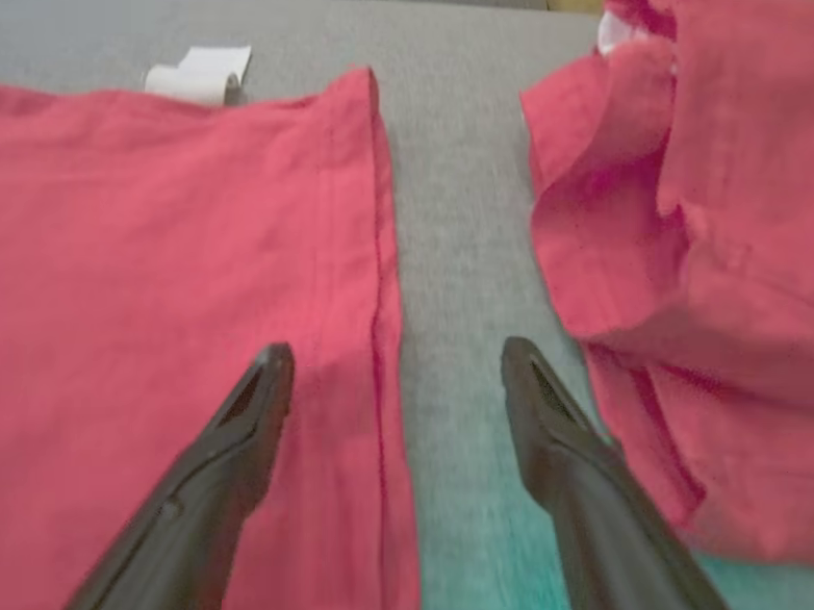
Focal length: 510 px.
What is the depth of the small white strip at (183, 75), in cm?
17.7
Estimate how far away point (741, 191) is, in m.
0.12
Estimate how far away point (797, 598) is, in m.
0.10
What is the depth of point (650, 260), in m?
0.13
